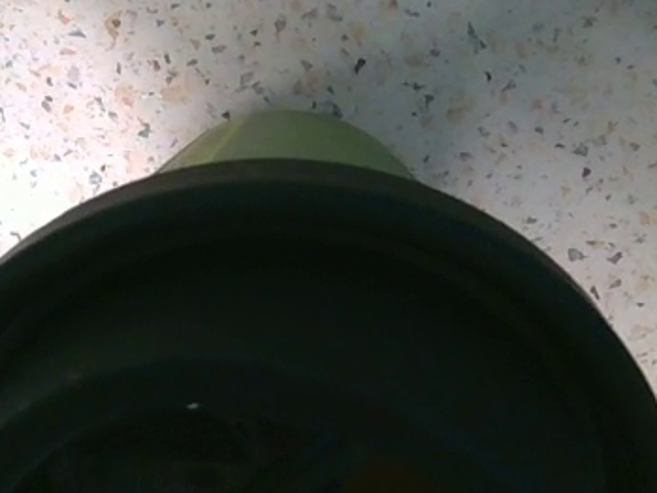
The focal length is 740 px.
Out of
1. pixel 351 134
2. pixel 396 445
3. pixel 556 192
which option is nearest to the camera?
pixel 396 445

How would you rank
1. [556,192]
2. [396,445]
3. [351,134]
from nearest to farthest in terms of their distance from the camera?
[396,445], [351,134], [556,192]

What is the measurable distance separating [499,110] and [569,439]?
0.115 metres

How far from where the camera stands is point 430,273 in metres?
0.074

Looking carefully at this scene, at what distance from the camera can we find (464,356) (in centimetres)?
6.9

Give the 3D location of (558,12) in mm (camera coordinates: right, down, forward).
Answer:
(50, -52, 168)

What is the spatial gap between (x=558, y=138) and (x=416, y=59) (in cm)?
3.8

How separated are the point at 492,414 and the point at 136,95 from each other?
5.15 inches

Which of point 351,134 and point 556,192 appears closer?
point 351,134

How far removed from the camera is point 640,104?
176mm

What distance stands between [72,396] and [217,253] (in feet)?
0.063

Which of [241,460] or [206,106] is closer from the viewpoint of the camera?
[241,460]

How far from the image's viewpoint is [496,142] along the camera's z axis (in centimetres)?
17.8

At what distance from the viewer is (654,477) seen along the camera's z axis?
3.17 inches

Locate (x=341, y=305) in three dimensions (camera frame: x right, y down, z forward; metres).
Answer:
(0.001, 0.005, 0.067)

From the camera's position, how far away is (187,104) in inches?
6.78

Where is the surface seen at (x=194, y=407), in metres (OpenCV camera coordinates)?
(-0.011, 0.013, 0.061)

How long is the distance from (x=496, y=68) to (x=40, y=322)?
130mm

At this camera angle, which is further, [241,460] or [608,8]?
[608,8]

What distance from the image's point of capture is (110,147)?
17.5cm

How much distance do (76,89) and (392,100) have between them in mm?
75

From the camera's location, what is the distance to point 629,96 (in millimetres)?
176

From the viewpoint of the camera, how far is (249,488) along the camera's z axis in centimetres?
6.8
